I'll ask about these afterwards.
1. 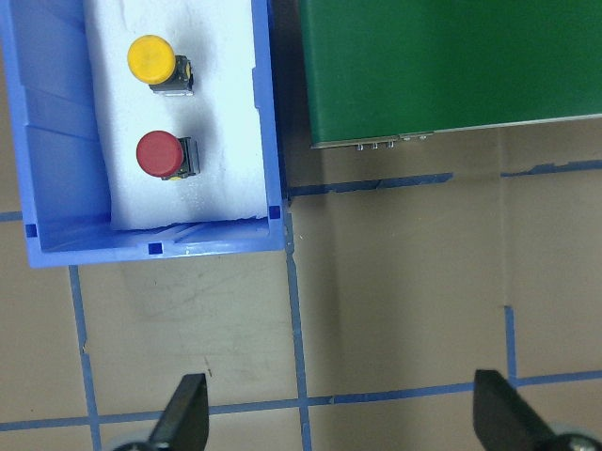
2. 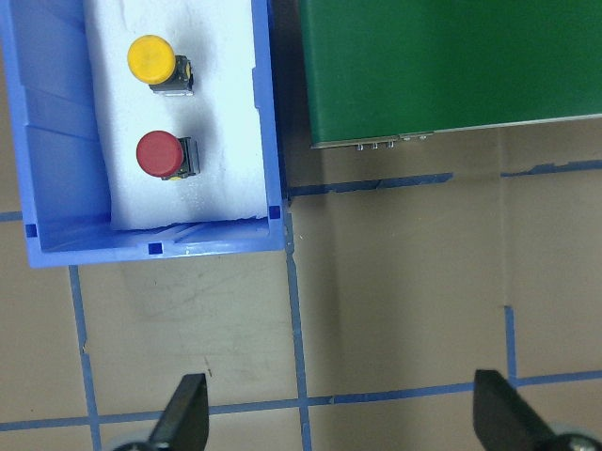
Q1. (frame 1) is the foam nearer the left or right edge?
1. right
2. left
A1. 2

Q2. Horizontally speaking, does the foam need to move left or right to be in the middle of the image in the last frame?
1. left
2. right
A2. 2

